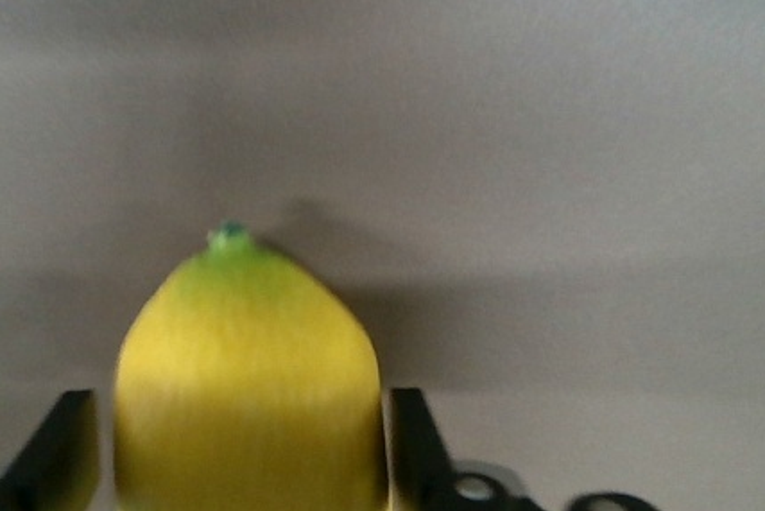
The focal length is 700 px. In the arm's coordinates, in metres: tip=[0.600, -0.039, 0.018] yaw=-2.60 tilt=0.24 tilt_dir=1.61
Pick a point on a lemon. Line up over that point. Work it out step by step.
Lemon: at (251, 476)
Spot straight below the gripper: (243, 413)
Error right in the picture: about 0.009 m
Error up in the picture: about 0.017 m (measured parallel to the ground, though from here the point appears below the landing spot)
Picture right, in the arm's axes = (cos(yaw), sin(yaw)) = (cos(-2.60), sin(-2.60)) = (-0.857, -0.516)
Picture up, in the arm's axes = (-sin(yaw), cos(yaw)) = (0.516, -0.857)
Move = error right * picture right + error up * picture up = 0.009 * (-0.857, -0.516) + 0.017 * (0.516, -0.857) = (0.001, -0.019) m
Goal = tip + move = (0.600, -0.039) + (0.001, -0.019) = (0.601, -0.058) m
Distance to move = sqrt(0.001^2 + (-0.019)^2) = 0.019 m
Already lined up (within 0.02 m)? 0.019 < 0.02, so yes
